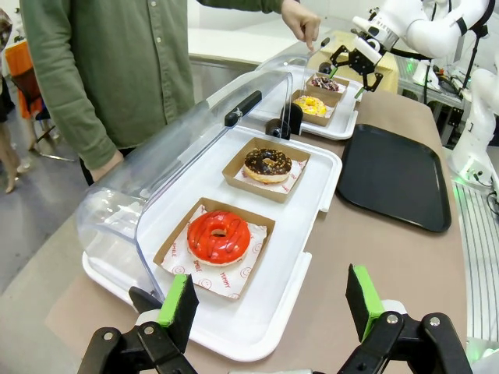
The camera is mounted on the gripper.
the donut at (219, 237), width
Answer in a sentence. -> That'd be about 9.0 cm.
What is the depth value of the donut at (219, 237)? Tell me briefly. -> Approximately 40.5 cm.
